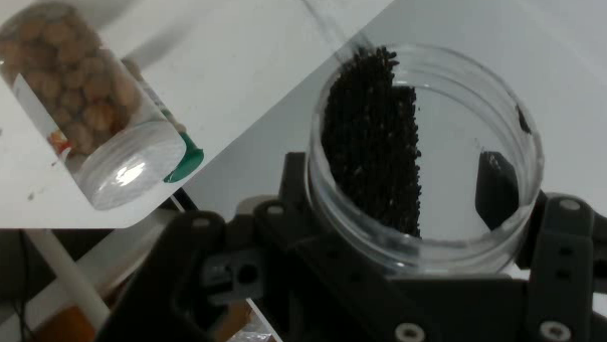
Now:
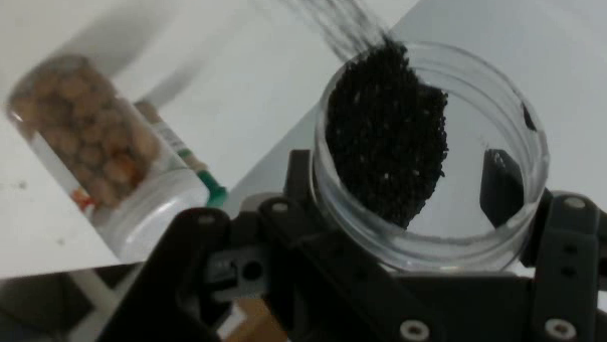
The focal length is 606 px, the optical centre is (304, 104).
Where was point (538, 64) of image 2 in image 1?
[518, 64]
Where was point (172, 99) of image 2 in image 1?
[155, 60]
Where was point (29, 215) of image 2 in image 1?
[5, 164]
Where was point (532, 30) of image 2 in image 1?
[515, 30]
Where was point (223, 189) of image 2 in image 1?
[201, 151]
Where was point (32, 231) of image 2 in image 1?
[7, 182]
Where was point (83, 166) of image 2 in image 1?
[63, 110]
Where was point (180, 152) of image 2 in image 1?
[160, 111]
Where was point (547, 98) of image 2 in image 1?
[524, 97]
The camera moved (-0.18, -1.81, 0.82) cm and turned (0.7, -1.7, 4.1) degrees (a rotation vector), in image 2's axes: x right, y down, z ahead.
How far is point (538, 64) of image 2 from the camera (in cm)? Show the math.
Match in image 1: (518, 64)
Lens distortion: small
With the camera's turn undone = (518, 64) rotated by (-0.7, 1.7, -4.1) degrees = (535, 55)
Parallax in y = 55 − 64 = -9 px, too small to triangulate
Estimated depth ≈ 113.2 cm
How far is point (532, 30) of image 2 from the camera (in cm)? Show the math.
Match in image 1: (515, 30)
Lens distortion: small
With the camera's turn undone = (515, 30) rotated by (-0.7, 1.7, -4.1) degrees = (529, 21)
Parallax in y = 21 − 30 = -9 px, too small to triangulate
Estimated depth ≈ 114.2 cm
